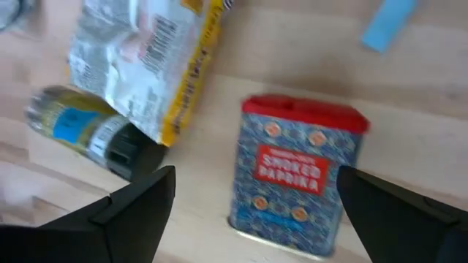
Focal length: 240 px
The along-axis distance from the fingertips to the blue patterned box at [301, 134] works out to 1.4 centimeters.
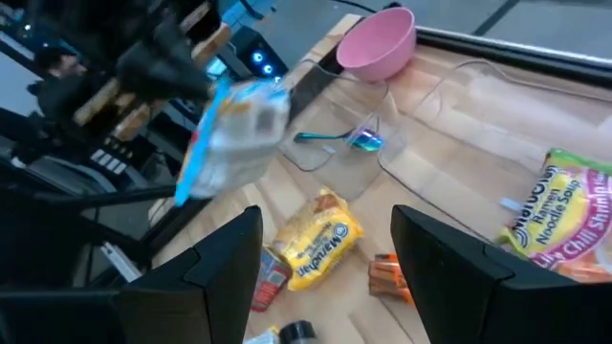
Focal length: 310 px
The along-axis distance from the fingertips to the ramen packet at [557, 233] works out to 13.7 centimeters.
